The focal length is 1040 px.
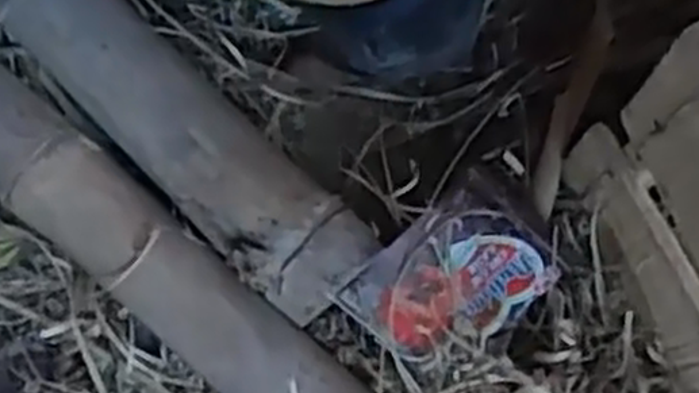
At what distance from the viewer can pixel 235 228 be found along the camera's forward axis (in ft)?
1.525

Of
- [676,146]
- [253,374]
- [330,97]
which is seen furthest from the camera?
[330,97]

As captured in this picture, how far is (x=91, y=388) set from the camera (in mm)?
494

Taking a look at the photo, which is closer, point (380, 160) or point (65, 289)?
point (65, 289)

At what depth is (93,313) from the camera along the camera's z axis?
1.592ft

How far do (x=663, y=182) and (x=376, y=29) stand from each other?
16.1 centimetres

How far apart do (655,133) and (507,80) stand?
0.158m

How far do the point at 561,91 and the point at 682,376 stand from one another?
145 millimetres

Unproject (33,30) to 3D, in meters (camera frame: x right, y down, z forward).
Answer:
(-0.155, -0.082, 0.509)

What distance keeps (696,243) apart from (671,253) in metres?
0.043

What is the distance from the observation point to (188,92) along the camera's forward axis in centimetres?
47.6

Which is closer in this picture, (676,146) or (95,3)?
(676,146)

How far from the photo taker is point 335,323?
492mm

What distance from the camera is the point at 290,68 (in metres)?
0.541

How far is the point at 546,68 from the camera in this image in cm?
50.9

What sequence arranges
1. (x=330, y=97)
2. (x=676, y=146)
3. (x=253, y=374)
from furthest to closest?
(x=330, y=97), (x=253, y=374), (x=676, y=146)

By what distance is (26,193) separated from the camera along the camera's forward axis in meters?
0.472

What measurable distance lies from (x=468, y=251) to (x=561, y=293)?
4.6cm

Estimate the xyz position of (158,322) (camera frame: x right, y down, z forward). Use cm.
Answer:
(-8.7, 5.7, 47.4)

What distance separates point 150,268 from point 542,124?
20.1 centimetres

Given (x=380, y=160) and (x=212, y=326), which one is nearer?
(x=212, y=326)

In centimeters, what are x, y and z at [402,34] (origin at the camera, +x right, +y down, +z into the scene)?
(2.5, -7.6, 48.8)

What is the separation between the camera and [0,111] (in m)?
0.477
